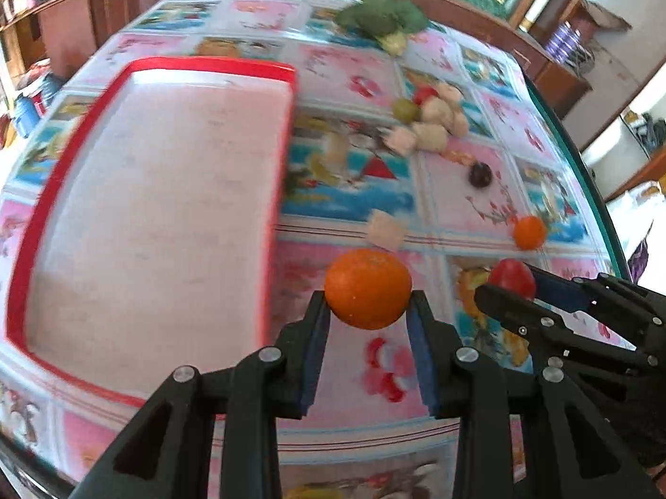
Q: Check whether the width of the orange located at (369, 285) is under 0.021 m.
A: Nope.
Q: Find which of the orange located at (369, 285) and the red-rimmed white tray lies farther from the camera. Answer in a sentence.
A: Of the orange located at (369, 285) and the red-rimmed white tray, the one sitting further away is the red-rimmed white tray.
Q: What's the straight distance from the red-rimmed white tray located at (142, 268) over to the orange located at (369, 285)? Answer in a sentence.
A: The distance separating the red-rimmed white tray located at (142, 268) and the orange located at (369, 285) is roughly 0.155 m.
